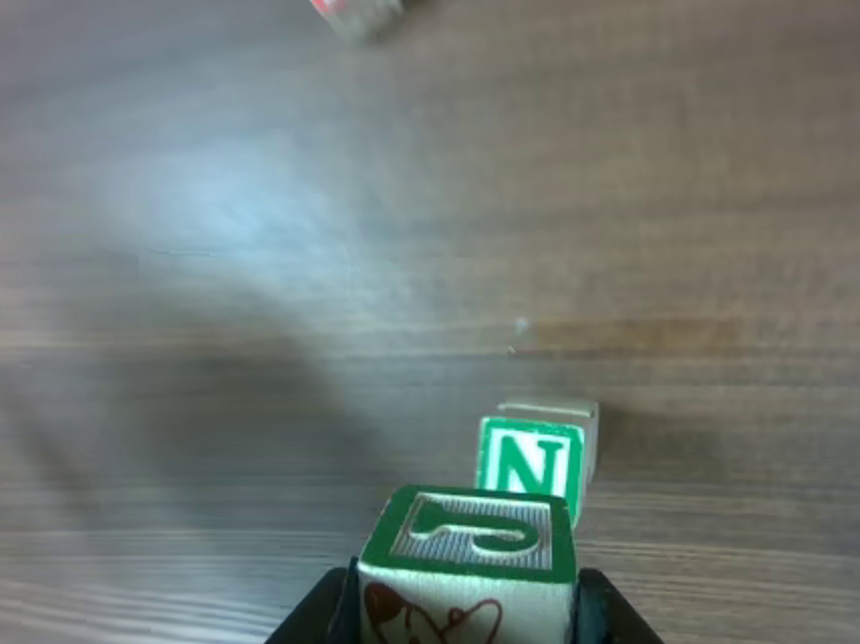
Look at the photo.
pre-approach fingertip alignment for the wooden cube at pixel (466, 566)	0 mm to the right / 10 mm up
